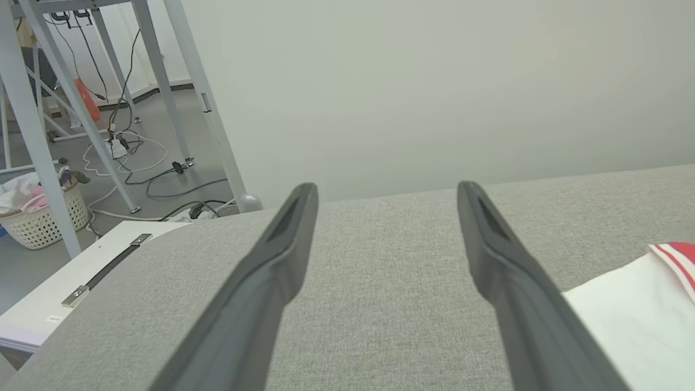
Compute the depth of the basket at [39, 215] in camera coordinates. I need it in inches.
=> ~43.5 inches
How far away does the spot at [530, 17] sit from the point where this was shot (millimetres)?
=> ~473 millimetres
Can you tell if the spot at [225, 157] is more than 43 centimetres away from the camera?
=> yep
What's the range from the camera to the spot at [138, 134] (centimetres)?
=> ~206.5 centimetres
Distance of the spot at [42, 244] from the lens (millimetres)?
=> ~1156 millimetres
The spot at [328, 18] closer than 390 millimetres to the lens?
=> nope
